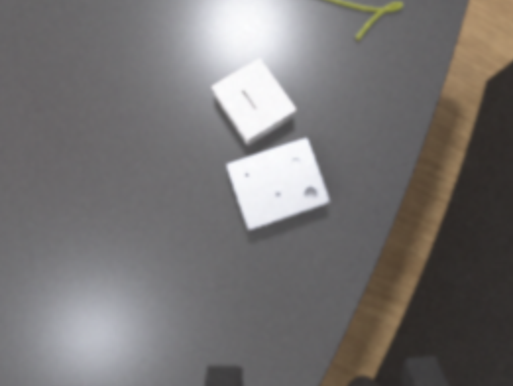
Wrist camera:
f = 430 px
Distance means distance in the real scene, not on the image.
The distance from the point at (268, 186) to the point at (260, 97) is 9.0 cm.
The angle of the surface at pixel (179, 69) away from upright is 90°.
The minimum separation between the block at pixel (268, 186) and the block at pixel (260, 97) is 1.7 cm.
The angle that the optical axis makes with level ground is 82°.
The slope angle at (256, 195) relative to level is 0°.
